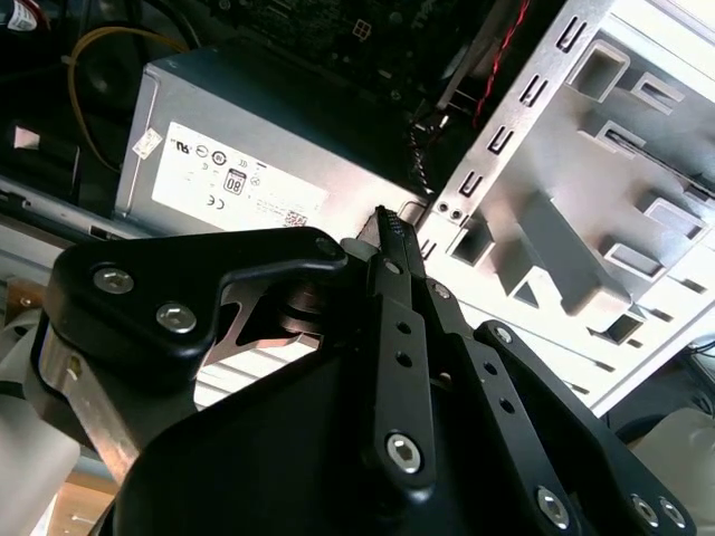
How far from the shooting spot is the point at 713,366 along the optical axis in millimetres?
1332

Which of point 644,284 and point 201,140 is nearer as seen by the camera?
point 201,140

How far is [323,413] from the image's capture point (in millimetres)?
76

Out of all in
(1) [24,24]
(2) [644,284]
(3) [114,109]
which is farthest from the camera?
(2) [644,284]

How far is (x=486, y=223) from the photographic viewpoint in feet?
1.238

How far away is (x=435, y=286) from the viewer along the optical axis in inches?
5.15

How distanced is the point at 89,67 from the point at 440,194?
0.295 m

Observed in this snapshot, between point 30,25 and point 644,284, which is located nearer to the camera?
point 30,25

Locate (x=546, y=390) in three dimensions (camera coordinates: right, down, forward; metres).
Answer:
(0.045, 0.030, 0.105)

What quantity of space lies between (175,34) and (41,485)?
0.400 meters

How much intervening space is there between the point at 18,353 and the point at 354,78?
0.392 meters

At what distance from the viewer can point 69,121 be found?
32.6cm

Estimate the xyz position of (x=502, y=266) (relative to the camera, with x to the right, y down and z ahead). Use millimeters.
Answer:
(133, 2, 403)

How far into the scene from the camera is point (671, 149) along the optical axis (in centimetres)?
34.3

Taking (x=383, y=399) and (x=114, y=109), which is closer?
(x=383, y=399)

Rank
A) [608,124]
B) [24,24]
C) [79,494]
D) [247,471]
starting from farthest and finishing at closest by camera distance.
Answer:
[79,494] → [608,124] → [24,24] → [247,471]

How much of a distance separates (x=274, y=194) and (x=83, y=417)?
0.494ft

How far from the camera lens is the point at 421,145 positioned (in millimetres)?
276

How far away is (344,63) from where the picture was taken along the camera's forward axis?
0.312 metres

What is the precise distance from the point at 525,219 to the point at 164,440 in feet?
1.181

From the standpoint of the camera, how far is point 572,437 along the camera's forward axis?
0.095 metres

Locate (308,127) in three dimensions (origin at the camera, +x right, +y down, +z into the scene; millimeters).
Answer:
(-23, -66, 214)
